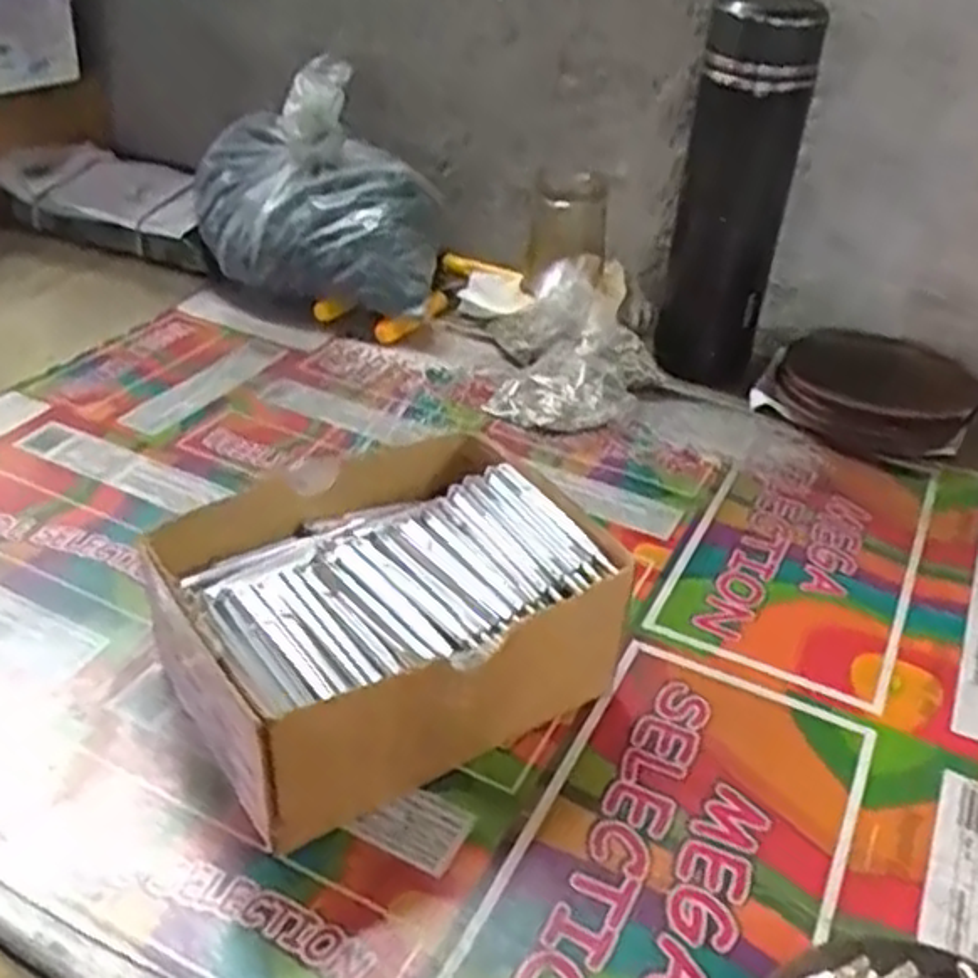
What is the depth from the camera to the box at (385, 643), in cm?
40.2
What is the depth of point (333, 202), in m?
0.616
